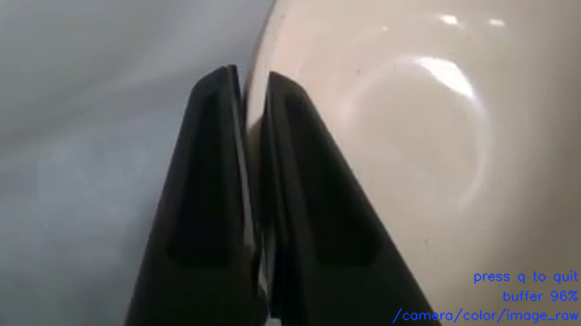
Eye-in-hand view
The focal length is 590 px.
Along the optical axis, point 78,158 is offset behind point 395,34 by 583 mm.
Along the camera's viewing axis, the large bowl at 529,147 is 164 mm out.
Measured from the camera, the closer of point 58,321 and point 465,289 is point 465,289.
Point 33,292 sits 731 mm from the camera.
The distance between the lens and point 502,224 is 163 mm.
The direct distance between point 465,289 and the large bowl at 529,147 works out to 41 mm.
